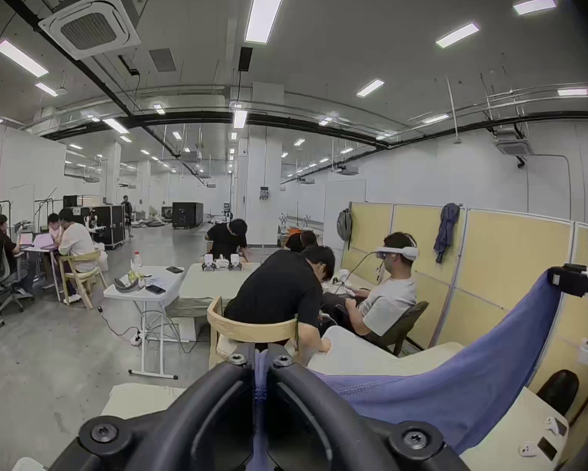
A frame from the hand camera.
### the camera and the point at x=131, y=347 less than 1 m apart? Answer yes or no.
no

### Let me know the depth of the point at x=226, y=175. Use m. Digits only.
7.47

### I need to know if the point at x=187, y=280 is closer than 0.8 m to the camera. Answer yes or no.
no

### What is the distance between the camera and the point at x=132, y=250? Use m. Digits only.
4.86

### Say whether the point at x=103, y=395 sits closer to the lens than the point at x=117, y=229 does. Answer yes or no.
yes

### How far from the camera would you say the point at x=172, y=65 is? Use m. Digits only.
4.18

